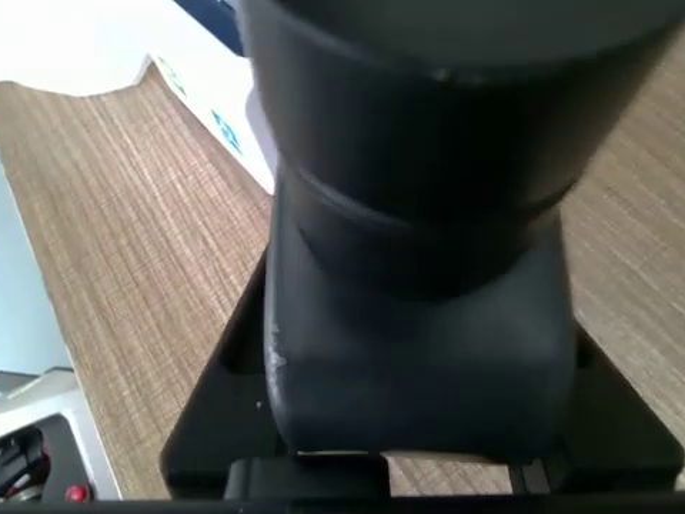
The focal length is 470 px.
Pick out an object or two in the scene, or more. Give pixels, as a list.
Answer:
- bottle (417, 213)

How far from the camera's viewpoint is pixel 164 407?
6.45 inches

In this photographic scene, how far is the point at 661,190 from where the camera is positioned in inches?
6.27

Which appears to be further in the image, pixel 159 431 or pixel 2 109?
pixel 2 109

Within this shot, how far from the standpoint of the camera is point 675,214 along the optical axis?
15.5 cm

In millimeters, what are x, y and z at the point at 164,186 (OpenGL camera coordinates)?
(-77, 31, -202)

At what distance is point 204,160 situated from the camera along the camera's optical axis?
0.202 m

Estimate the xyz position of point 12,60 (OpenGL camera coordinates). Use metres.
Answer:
(-0.159, 0.095, -0.222)

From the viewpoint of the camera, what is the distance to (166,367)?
0.170 m

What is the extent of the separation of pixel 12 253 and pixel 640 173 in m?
1.374

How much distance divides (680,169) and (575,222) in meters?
0.041

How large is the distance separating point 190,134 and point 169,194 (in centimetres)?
3.1

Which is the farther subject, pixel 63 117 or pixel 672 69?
pixel 63 117

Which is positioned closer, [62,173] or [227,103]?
[227,103]

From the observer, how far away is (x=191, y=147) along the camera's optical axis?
0.678 ft

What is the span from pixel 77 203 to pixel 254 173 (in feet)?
0.294

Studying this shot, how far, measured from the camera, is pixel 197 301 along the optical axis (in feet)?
0.580

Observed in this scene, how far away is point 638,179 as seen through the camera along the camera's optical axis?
0.163 meters
